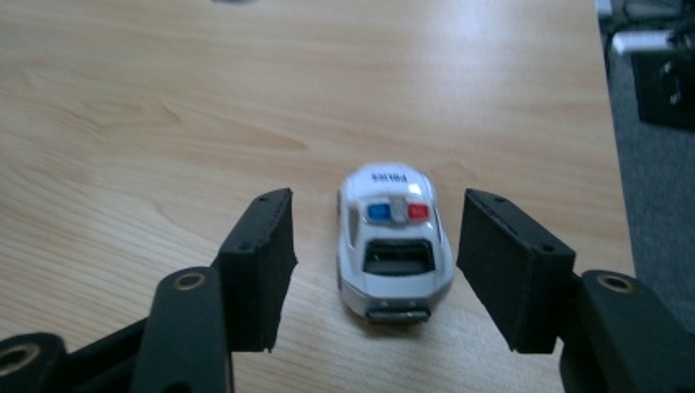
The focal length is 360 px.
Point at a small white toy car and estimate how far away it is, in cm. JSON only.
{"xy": [394, 249], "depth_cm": 11.9}
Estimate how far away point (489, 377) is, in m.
0.13
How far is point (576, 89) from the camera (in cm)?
19.8
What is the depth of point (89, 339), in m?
0.14
